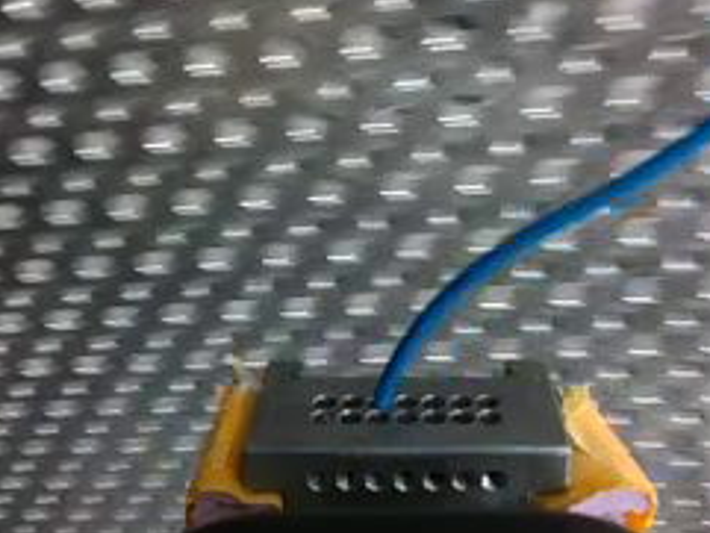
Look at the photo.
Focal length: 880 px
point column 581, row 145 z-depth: 21.7 cm
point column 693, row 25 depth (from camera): 19.5 cm
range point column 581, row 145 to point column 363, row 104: 5.5 cm
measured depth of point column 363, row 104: 22.1 cm
